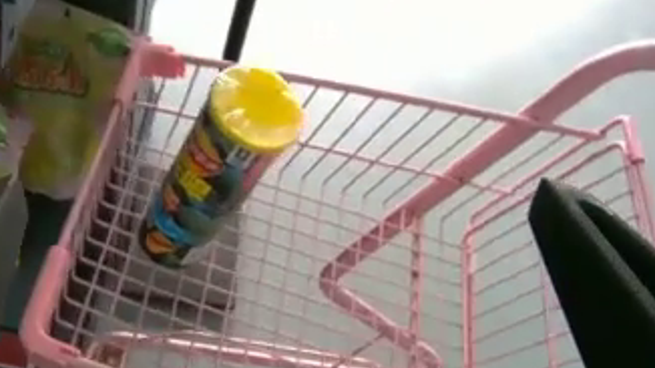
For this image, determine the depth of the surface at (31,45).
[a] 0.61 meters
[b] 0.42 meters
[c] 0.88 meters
[a]
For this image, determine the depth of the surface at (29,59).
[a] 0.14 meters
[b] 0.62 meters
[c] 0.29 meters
[b]
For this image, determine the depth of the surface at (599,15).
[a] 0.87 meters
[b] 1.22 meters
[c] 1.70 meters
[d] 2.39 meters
[d]
